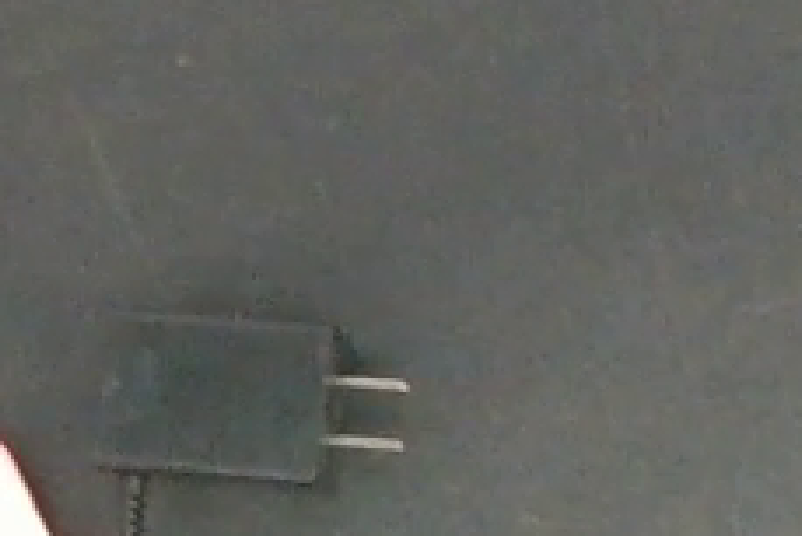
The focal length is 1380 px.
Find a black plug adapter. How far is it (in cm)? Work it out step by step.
Pixel: (211, 397)
Endpoints: (249, 476), (256, 323)
Apparent size = √((256 - 249)² + (476 - 323)²) = 153 px
Actual size ≈ 3.2 cm
Depth = focal length · actual size / apparent size = 1380 · 3.2 / 153 = 28.9 cm
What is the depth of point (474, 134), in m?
0.326
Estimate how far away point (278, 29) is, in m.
0.336
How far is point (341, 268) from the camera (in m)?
0.319
